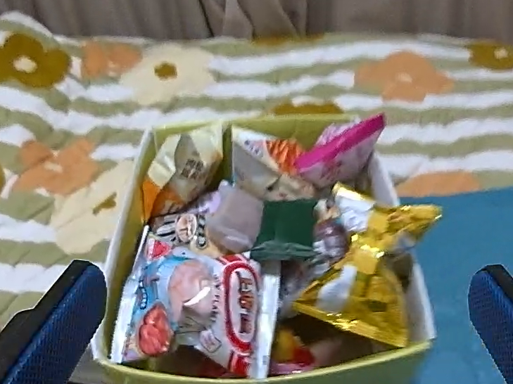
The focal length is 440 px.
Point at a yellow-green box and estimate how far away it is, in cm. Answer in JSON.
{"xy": [377, 381], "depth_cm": 30.6}
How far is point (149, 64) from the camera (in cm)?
126.2
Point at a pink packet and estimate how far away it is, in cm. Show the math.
Position in the image: (342, 152)
Endpoints: (311, 183), (378, 114)
Size in pixels = √((378 - 311)² + (183 - 114)²) = 96 px
Physical size ≈ 10.5 cm
Distance = focal length · physical size / size in pixels = 440 · 10.5 / 96 = 48.1 cm
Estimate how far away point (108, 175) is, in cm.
92.6
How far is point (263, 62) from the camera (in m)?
1.29
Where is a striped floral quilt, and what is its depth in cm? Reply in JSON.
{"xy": [13, 178], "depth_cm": 88.0}
